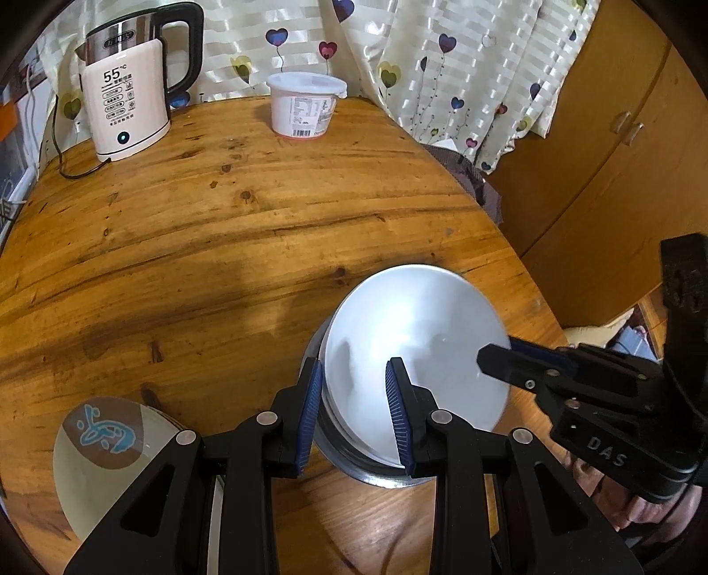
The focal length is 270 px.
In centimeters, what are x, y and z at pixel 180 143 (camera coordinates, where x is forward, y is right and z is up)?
(30.1, -25.7, 22.9)

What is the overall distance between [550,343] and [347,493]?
11.23 inches

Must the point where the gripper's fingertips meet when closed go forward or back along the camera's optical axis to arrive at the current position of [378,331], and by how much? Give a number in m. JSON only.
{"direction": "forward", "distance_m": 0.033}

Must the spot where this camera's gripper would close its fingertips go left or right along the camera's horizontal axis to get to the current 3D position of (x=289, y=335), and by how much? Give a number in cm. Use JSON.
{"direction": "left", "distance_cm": 4.8}

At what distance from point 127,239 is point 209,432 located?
21.2 cm

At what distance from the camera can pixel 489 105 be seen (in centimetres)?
62.9

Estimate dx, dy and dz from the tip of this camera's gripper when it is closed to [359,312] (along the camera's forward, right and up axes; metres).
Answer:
(0.019, 0.004, 0.026)

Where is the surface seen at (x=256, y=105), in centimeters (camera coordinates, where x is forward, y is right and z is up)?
(40.4, -18.4, 36.8)

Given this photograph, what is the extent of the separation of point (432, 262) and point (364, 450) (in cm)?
21.4

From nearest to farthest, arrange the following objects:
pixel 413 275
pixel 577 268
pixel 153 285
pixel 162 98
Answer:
pixel 413 275 → pixel 153 285 → pixel 162 98 → pixel 577 268

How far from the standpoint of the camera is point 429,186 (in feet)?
1.182

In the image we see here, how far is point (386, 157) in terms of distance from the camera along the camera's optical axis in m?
0.378

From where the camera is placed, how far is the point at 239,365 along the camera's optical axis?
184 millimetres

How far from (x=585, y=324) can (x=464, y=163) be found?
0.710 m

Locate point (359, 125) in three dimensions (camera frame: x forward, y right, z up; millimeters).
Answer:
(424, 13, 310)

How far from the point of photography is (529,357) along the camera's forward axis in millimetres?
123

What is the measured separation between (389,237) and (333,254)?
0.223 ft

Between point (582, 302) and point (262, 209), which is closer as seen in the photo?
point (262, 209)

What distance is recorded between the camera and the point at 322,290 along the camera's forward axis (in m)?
0.232

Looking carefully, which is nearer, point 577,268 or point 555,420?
point 555,420

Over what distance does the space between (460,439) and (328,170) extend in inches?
13.19

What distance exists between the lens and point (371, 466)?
0.134 m

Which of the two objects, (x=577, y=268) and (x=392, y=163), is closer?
(x=392, y=163)

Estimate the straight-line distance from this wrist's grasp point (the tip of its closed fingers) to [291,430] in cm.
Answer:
5.9

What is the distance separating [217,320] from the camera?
0.196 m

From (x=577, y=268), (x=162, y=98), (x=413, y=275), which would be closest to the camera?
(x=413, y=275)

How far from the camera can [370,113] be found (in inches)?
18.68
